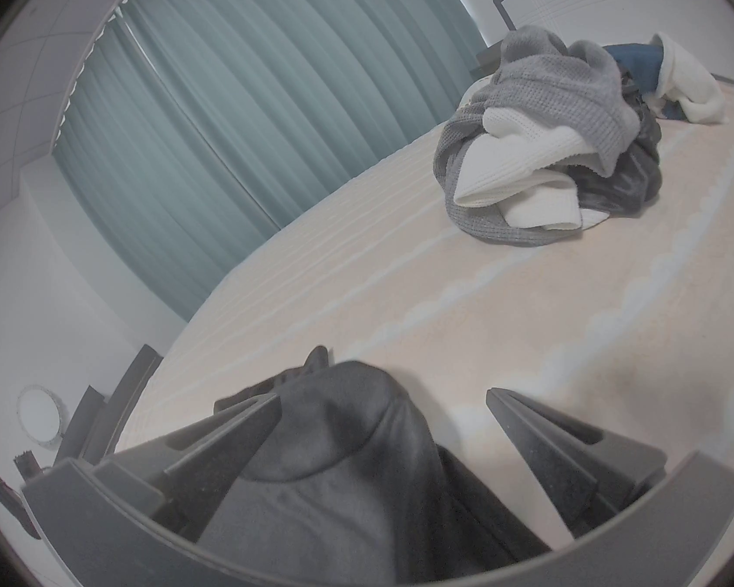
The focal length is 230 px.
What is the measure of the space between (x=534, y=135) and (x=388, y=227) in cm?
20.9

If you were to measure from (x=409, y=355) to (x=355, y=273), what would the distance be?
13.7 cm

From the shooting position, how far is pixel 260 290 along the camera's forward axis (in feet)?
1.513

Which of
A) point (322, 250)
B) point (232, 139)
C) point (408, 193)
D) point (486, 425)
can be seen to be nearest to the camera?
point (486, 425)

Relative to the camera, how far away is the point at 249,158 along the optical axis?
1.136 m

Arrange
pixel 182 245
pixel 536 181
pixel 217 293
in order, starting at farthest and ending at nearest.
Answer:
pixel 182 245 > pixel 217 293 > pixel 536 181

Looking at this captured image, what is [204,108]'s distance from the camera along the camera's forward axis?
2.997ft

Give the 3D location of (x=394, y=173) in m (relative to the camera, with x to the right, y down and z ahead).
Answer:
(0.067, -0.296, 0.512)

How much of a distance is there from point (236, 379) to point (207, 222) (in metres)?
1.615

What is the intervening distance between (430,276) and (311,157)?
4.257 ft

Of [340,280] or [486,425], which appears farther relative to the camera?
[340,280]

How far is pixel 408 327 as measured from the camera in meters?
0.153

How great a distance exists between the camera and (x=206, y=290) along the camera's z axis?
5.791 feet

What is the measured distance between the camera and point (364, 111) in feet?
3.309

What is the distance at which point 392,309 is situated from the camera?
17.6 centimetres

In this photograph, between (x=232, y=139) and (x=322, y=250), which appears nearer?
(x=322, y=250)

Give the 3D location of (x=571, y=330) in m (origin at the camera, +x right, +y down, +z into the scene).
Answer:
(0.099, 0.019, 0.085)

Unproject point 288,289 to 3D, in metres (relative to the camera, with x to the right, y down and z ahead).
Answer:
(-0.125, -0.006, 0.351)

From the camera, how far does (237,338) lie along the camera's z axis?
0.346 metres

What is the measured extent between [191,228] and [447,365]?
6.340 ft

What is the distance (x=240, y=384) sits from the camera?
23.5 centimetres

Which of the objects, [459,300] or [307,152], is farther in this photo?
[307,152]

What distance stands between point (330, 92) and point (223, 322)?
1.234 metres
